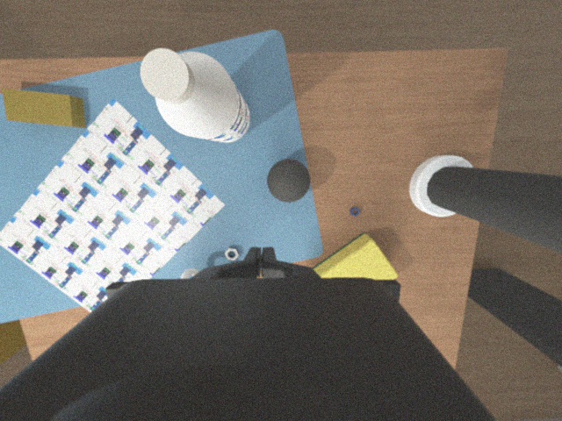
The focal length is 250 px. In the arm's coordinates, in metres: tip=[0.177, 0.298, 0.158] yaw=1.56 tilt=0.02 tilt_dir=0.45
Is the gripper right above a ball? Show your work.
Ball: pixel (288, 180)
Going straight down, the gripper lands at: (270, 194)
Offset right in the picture ≈ 0.025 m
Offset up in the picture ≈ 0.028 m
Picture right, in the arm's axes = (cos(yaw), sin(yaw)) = (cos(1.56), sin(1.56)) = (0.011, 1.000)
Picture up, in the arm's axes = (-sin(yaw), cos(yaw)) = (-1.000, 0.011)
Move = offset right × picture right + offset up × picture up = 0.025 × (0.011, 1.000) + 0.028 × (-1.000, 0.011) = (-0.028, 0.025) m
Target = tip + move = (0.177, 0.298) + (-0.028, 0.025) = (0.149, 0.323) m
Length of the move = √((-0.028)² + 0.025²) = 0.038 m
Lined up (within 0.02 m)? 0.038 ≥ 0.02, so no
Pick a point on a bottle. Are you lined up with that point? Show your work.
Bottle: pixel (205, 99)
Going straight down, the gripper lands at: (270, 194)
Offset right in the picture ≈ -0.044 m
Offset up in the picture ≈ 0.103 m
Picture right, in the arm's axes = (cos(yaw), sin(yaw)) = (cos(1.56), sin(1.56)) = (0.011, 1.000)
Picture up, in the arm's axes = (-sin(yaw), cos(yaw)) = (-1.000, 0.011)
Move = offset right × picture right + offset up × picture up = -0.044 × (0.011, 1.000) + 0.103 × (-1.000, 0.011) = (-0.103, -0.043) m
Target = tip + move = (0.177, 0.298) + (-0.103, -0.043) = (0.074, 0.255) m
Length of the move = √((-0.103)² + (-0.043)²) = 0.112 m
Lined up (within 0.02 m)? 0.112 ≥ 0.02, so no
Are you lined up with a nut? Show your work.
Nut: pixel (232, 256)
Going straight down, the gripper lands at: (270, 194)
Offset right in the picture ≈ -0.061 m
Offset up in the picture ≈ -0.100 m
Picture right, in the arm's axes = (cos(yaw), sin(yaw)) = (cos(1.56), sin(1.56)) = (0.011, 1.000)
Picture up, in the arm's axes = (-sin(yaw), cos(yaw)) = (-1.000, 0.011)
Move = offset right × picture right + offset up × picture up = -0.061 × (0.011, 1.000) + (-0.100) × (-1.000, 0.011) = (0.099, -0.062) m
Target = tip + move = (0.177, 0.298) + (0.099, -0.062) = (0.276, 0.236) m
Length of the move = √(0.099² + (-0.062)²) = 0.117 m
Lined up (within 0.02 m)? 0.117 ≥ 0.02, so no
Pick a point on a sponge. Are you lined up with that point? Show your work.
Sponge: pixel (357, 261)
Going straight down, the gripper lands at: (270, 194)
Offset right in the picture ≈ 0.129 m
Offset up in the picture ≈ -0.095 m
Picture right, in the arm's axes = (cos(yaw), sin(yaw)) = (cos(1.56), sin(1.56)) = (0.011, 1.000)
Picture up, in the arm's axes = (-sin(yaw), cos(yaw)) = (-1.000, 0.011)
Move = offset right × picture right + offset up × picture up = 0.129 × (0.011, 1.000) + (-0.095) × (-1.000, 0.011) = (0.096, 0.128) m
Target = tip + move = (0.177, 0.298) + (0.096, 0.128) = (0.273, 0.426) m
Length of the move = √(0.096² + 0.128²) = 0.160 m
Lined up (within 0.02 m)? 0.160 ≥ 0.02, so no
